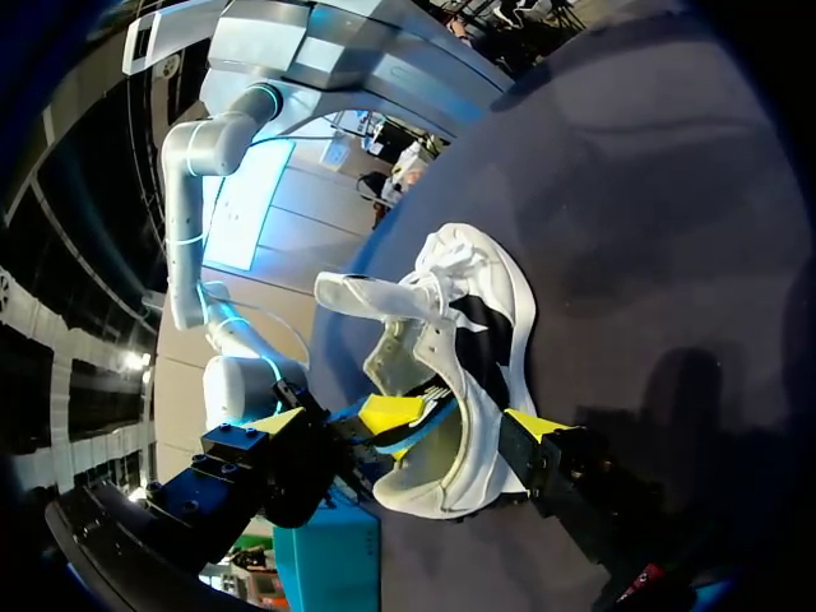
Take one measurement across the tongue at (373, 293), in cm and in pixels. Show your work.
True size ~ 2.4 cm
Opposite edges: (370, 317), (376, 279)
Apparent size = sqrt((376 - 370)**2 + (317 - 279)**2) = 38 px
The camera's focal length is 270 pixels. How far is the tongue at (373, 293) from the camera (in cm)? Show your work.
Depth = focal length * true size / apparent size = 270 * 2.4 / 38 = 17.1 cm
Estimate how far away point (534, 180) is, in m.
0.25
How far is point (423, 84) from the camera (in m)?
0.51
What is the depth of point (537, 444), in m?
0.07
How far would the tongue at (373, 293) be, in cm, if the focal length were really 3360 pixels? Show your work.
Depth = focal length * true size / apparent size = 3360 * 2.4 / 38 = 212.2 cm
